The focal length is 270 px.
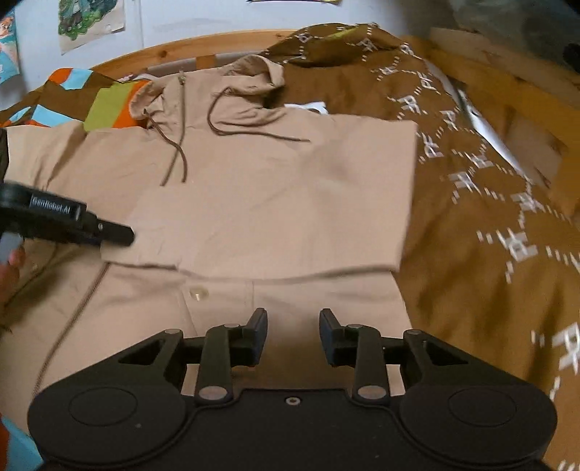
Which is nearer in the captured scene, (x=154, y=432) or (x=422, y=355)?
(x=154, y=432)

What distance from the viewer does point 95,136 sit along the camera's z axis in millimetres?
398

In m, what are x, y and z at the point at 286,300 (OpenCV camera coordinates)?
(-0.005, 0.037, 0.201)

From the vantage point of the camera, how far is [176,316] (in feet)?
0.62

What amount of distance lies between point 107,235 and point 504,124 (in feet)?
1.88

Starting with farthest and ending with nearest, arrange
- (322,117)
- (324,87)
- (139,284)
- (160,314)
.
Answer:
(324,87), (322,117), (139,284), (160,314)

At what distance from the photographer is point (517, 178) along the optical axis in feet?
0.74

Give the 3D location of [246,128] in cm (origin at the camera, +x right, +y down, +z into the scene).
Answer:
(-7.3, -18.9, 38.7)

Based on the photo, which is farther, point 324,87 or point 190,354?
point 324,87

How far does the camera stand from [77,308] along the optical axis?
0.19 meters

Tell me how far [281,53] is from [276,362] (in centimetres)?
60.5

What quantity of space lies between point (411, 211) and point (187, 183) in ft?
0.92

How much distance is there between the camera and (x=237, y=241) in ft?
0.84

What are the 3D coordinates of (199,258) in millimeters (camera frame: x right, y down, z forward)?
(-87, 7, 244)

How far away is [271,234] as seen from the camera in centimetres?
25.4

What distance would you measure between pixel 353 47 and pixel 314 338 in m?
0.52

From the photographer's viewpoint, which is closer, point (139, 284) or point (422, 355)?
point (422, 355)

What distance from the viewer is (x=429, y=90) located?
344mm

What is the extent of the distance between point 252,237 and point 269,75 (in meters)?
0.32

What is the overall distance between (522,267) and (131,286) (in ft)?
1.08

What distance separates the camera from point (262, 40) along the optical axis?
1.591 feet

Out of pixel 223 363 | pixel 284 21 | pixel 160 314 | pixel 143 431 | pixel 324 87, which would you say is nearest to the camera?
pixel 143 431

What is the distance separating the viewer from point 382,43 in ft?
1.25
